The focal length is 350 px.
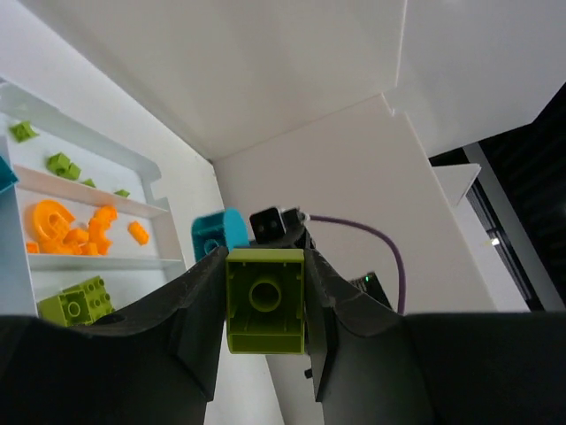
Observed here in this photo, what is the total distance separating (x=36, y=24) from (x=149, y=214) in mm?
276

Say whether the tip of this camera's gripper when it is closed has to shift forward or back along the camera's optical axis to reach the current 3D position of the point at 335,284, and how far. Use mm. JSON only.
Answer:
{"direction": "back", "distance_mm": 50}

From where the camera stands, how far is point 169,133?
0.733 metres

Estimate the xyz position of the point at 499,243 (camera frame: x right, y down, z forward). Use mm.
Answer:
(2319, 285, 3708)

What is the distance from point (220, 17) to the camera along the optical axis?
1.828 ft

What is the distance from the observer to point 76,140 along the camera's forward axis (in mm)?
410

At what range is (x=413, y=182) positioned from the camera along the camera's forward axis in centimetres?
87.7

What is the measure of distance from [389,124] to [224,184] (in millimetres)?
481

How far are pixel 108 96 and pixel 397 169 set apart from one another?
0.672 metres

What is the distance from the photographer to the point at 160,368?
0.211ft

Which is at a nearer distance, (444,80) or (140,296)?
(140,296)

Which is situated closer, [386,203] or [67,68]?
[67,68]

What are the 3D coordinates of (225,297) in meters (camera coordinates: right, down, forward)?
(-0.023, 0.030, 0.131)

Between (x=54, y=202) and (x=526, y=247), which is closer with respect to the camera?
(x=54, y=202)

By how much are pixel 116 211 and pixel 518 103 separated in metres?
1.448

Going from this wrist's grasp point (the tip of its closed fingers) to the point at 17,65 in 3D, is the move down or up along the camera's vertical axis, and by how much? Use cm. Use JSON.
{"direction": "up", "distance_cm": 18.3}

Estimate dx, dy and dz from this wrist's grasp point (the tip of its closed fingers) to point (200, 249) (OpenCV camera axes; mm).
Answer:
(-60, 8, 119)

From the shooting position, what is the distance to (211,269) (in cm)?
11.5

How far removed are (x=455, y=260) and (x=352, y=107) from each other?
47.9 cm

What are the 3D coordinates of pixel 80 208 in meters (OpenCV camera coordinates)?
(-0.230, -0.010, 0.388)

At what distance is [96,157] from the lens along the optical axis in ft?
1.486

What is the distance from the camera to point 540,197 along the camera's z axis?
131.33 inches

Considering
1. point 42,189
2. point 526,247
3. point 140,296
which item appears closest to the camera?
point 42,189

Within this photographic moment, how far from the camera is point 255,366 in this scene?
741 mm

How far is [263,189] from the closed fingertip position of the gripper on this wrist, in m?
0.810

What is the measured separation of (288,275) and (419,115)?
1.164 metres

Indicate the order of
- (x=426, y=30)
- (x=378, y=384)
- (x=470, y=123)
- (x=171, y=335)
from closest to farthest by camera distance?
(x=378, y=384) < (x=171, y=335) < (x=426, y=30) < (x=470, y=123)
